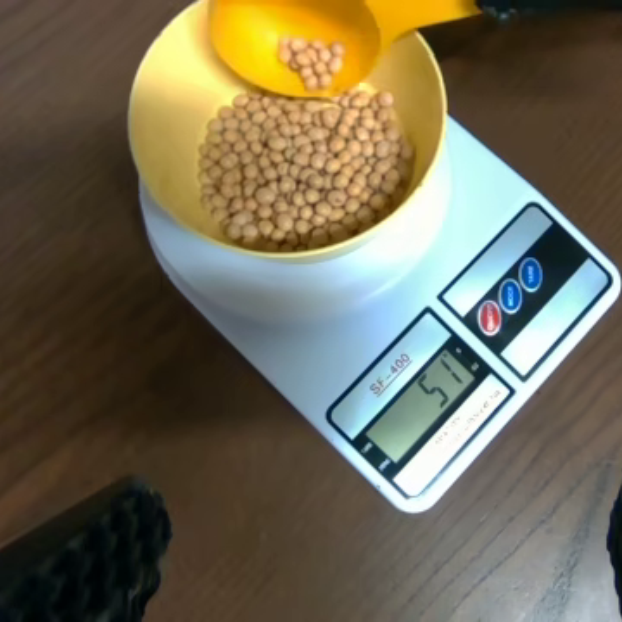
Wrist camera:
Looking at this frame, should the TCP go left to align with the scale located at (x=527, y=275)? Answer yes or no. No
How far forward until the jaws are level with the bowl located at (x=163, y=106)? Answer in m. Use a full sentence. Along the gripper's pointing direction, the bowl located at (x=163, y=106) lies ahead of the fingertips by 0.164 m.
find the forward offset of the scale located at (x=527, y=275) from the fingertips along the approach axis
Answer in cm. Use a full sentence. The scale located at (x=527, y=275) lies ahead of the gripper tips, along the gripper axis, by 17.6 cm.
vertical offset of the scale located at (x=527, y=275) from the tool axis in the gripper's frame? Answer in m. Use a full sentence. For the arm to point straight at the scale located at (x=527, y=275), its up/down shift in the tool frame is 0.029 m down.
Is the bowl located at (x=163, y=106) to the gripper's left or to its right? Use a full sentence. Horizontally, the bowl located at (x=163, y=106) is offset from the gripper to the left.
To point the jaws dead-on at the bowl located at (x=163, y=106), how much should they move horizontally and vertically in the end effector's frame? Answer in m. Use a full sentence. To center the bowl located at (x=163, y=106) on the tool axis, the gripper moves 0.091 m left and 0.048 m up.
